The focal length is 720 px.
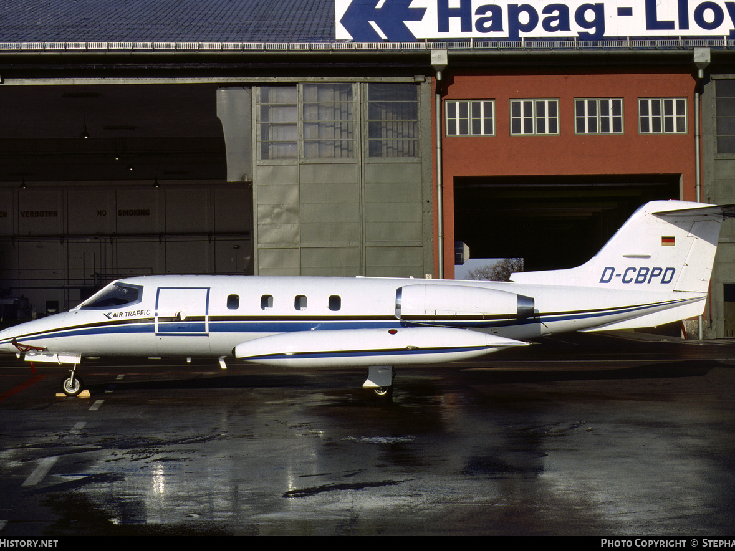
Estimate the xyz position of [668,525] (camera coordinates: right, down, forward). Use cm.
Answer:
(288, 239, 687)

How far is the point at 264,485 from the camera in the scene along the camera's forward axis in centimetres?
854

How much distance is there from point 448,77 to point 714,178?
1257cm

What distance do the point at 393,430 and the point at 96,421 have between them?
5.33m

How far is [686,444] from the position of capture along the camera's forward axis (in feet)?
34.5

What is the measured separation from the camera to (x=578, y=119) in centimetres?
3156

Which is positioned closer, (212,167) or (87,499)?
(87,499)

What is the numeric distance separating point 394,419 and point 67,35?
2761cm

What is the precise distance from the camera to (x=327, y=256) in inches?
1250

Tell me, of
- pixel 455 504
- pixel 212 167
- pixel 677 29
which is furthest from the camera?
pixel 212 167

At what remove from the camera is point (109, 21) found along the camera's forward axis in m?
34.9

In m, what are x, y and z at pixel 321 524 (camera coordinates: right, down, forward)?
(-0.45, 2.41, 6.99)

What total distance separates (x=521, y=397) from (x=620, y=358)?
1052 cm

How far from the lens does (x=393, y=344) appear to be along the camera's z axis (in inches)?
573

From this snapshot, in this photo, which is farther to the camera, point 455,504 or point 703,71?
point 703,71

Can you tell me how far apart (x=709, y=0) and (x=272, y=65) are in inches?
754

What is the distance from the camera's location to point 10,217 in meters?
61.0

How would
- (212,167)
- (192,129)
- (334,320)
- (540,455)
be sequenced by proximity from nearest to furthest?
(540,455)
(334,320)
(192,129)
(212,167)

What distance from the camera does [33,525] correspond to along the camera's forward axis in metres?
7.09

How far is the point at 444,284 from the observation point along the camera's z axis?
15.8 m

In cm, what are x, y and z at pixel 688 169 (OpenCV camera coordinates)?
(1412, -464, 3152)

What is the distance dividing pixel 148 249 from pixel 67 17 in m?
27.8

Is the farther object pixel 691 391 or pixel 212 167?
pixel 212 167
